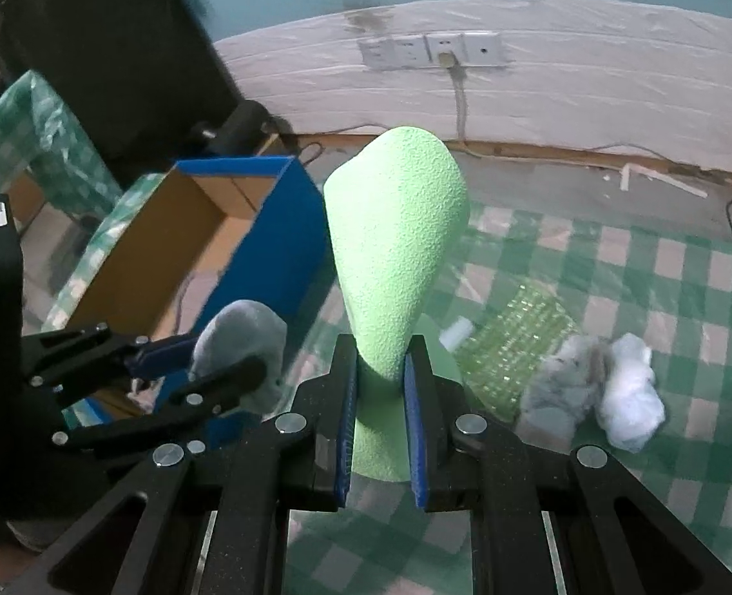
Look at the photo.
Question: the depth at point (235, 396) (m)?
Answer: 0.17 metres

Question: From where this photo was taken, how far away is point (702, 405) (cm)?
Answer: 23 centimetres

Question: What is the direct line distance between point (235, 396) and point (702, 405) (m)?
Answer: 0.34 metres

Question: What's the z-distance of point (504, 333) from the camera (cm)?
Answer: 32 centimetres

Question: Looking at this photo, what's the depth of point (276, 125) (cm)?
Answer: 113 centimetres

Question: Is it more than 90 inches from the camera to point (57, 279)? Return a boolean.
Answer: false

